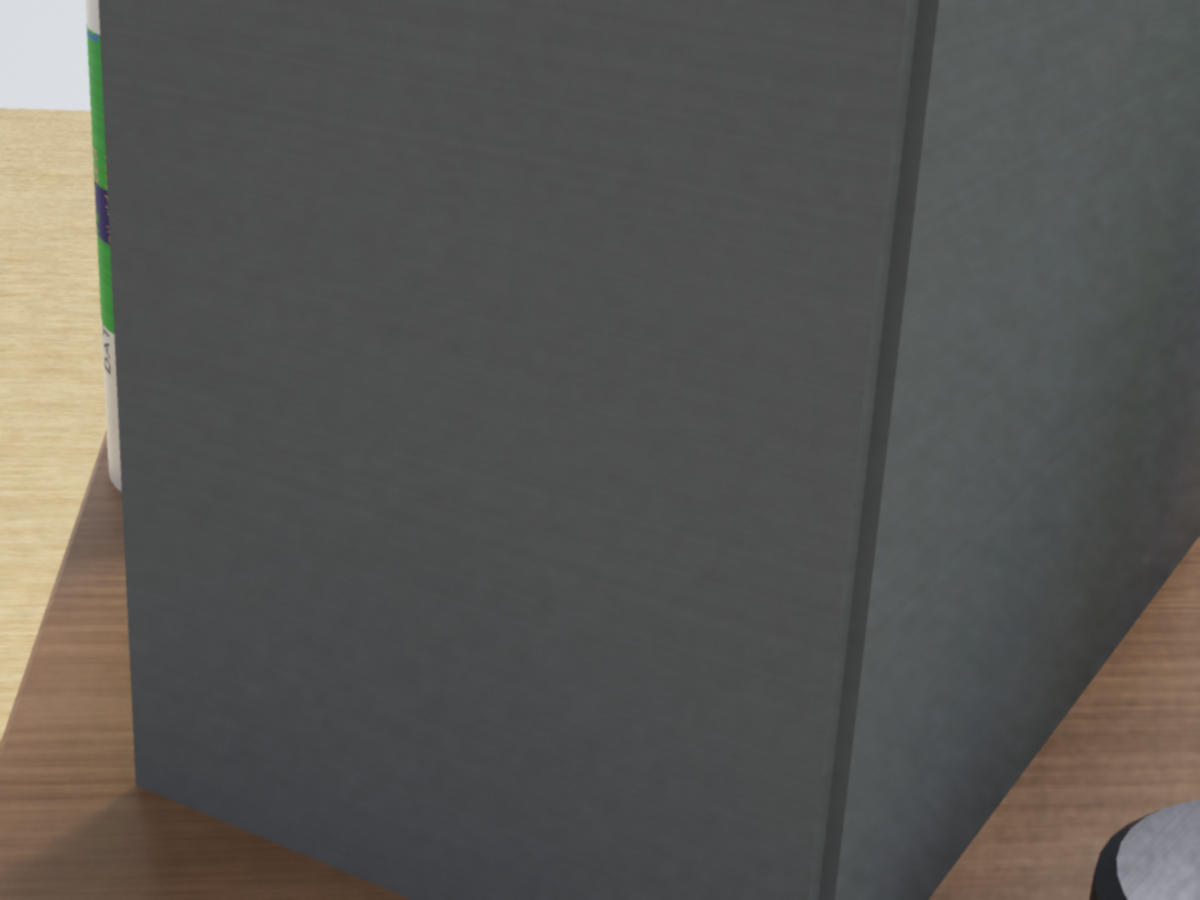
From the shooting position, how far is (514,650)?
0.399 m

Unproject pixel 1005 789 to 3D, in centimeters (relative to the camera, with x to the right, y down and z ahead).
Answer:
(10.6, 8.8, 49.1)

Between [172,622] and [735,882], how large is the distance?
0.153m

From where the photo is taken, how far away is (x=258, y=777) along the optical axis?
1.485 feet

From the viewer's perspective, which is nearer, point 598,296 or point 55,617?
point 598,296

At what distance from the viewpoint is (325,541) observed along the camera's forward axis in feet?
1.371

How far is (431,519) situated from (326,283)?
0.054 metres

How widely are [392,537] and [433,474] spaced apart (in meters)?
0.020

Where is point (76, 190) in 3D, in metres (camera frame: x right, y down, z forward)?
(-1.177, -0.583, 4.242)

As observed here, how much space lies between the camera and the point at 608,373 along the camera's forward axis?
1.200 feet

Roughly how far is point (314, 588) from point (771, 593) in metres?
0.115

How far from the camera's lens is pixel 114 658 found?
1.762 ft

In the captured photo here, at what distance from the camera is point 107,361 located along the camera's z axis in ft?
2.080

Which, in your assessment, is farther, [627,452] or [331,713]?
[331,713]

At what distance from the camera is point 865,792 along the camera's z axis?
1.260ft

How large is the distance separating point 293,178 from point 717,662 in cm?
13.2

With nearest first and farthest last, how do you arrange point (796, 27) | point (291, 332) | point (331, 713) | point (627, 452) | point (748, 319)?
1. point (796, 27)
2. point (748, 319)
3. point (627, 452)
4. point (291, 332)
5. point (331, 713)

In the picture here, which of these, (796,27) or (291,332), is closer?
(796,27)

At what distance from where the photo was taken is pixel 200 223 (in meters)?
0.408

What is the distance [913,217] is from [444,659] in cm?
14.7

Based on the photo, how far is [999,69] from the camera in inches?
13.84

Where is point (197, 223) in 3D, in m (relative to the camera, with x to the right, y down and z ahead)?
(-0.087, -0.049, 0.409)

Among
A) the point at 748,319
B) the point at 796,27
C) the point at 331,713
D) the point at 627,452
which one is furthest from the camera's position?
the point at 331,713
